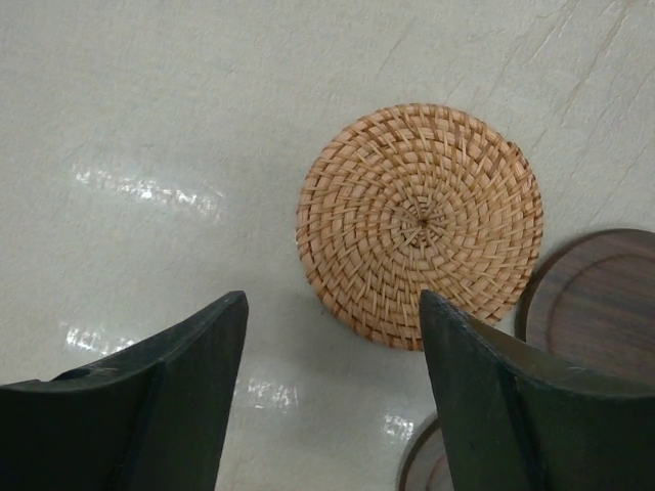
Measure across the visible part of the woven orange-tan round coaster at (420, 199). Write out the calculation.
Actual size ≈ 10.9 cm
Edge pixels: (303, 263), (535, 182)
Apparent size = √((535 − 303)² + (263 − 182)²) = 246 px
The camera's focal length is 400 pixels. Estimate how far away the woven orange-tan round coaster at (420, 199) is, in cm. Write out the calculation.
Distance = focal length × actual size ÷ apparent size = 400 × 10.9 ÷ 246 = 17.7 cm
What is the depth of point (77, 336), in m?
0.18
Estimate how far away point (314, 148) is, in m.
0.18
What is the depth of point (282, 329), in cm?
18.2
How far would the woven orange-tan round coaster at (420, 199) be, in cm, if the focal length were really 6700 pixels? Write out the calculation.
Distance = focal length × actual size ÷ apparent size = 6700 × 10.9 ÷ 246 = 296.9 cm
